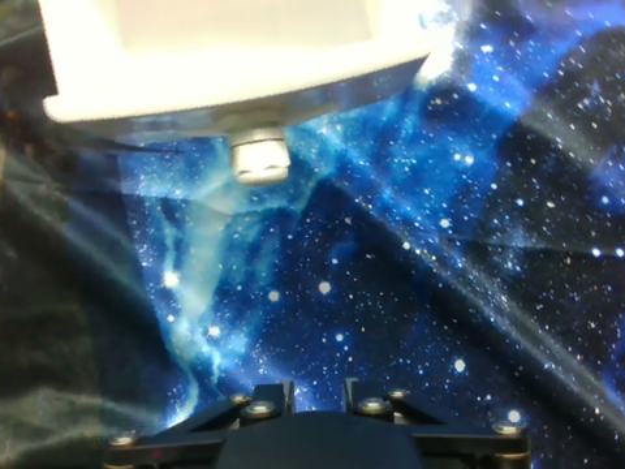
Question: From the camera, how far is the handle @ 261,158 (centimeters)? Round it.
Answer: I'd estimate 27 cm.

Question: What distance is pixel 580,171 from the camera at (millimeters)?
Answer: Maybe 436 mm.

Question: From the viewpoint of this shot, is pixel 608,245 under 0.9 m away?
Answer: Yes

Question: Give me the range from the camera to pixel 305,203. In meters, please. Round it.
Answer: 0.44 m from the camera.

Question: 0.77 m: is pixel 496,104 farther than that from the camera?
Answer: No

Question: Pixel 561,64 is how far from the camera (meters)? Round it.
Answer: Close to 0.43 m.

